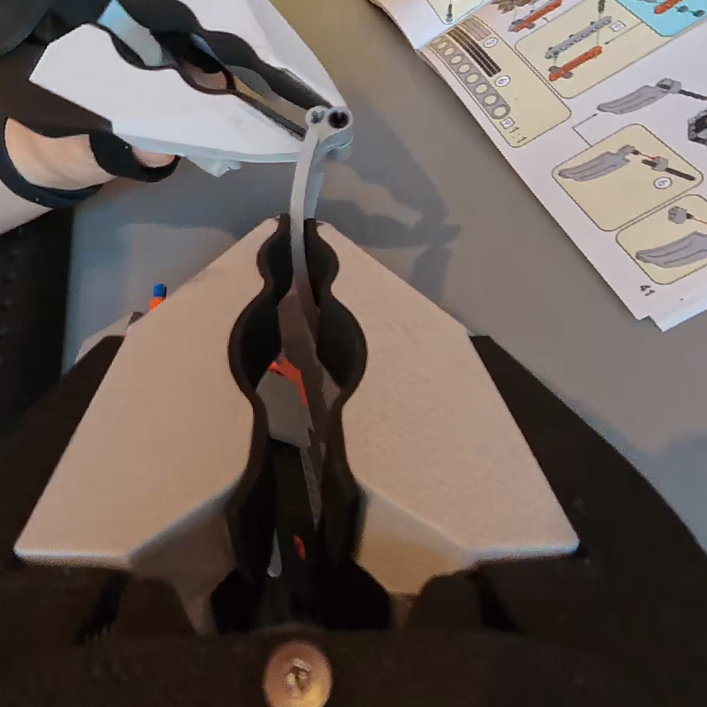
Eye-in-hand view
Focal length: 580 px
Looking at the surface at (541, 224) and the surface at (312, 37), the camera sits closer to the surface at (541, 224).
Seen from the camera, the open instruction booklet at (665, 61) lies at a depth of 0.209 meters.
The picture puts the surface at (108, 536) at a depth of 0.067 meters.
